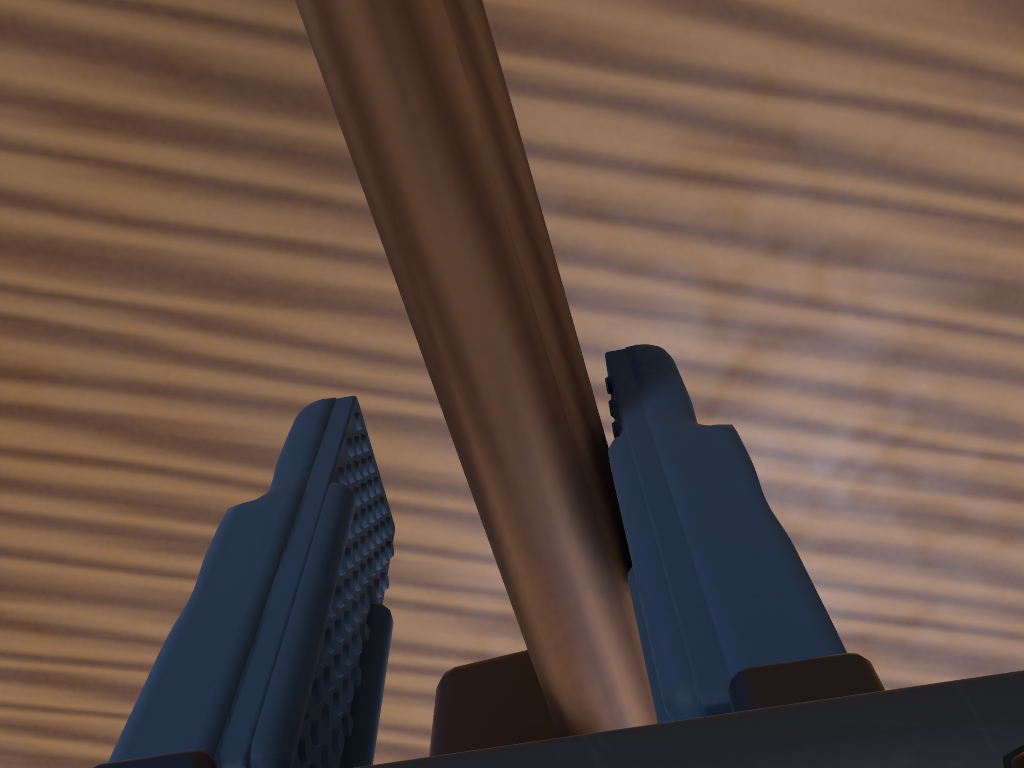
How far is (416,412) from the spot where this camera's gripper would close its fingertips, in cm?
17.9

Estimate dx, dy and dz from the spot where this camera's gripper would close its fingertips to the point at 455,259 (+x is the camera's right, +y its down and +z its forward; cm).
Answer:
(-0.4, -2.6, -4.4)

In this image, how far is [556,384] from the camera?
0.118 m

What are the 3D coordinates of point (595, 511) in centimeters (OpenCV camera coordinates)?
(1.2, 1.8, 12.6)

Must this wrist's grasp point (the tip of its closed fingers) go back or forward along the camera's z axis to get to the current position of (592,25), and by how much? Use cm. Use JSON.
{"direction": "forward", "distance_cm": 11.7}

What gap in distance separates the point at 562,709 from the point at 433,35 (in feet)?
0.334

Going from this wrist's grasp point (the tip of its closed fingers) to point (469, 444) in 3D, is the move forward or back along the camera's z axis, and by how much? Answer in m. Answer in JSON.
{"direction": "back", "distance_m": 0.030}

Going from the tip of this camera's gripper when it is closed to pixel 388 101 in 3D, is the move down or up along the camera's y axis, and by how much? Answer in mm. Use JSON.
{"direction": "up", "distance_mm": 43}

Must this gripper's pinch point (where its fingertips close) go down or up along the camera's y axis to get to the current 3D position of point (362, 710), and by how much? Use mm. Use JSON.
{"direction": "down", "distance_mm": 32}

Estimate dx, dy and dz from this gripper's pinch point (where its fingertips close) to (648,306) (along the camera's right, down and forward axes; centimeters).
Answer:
(5.1, -3.7, 15.9)

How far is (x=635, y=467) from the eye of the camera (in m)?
0.114

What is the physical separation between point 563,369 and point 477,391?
0.039 ft

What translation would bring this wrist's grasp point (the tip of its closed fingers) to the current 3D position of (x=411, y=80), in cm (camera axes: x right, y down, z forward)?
(-0.8, -4.5, -5.2)

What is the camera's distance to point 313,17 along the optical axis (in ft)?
0.338

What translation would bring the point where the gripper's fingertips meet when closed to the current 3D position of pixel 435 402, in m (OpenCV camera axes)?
(-0.025, -0.003, 0.174)

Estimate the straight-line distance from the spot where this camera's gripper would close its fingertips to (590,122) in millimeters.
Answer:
163

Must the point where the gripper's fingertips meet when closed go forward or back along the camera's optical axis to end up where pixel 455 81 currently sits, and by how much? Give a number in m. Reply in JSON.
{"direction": "back", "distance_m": 0.051}

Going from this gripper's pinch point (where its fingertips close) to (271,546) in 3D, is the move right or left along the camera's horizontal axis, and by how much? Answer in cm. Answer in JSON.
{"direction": "left", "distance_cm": 2.7}

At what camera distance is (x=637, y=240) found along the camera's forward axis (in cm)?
30.1
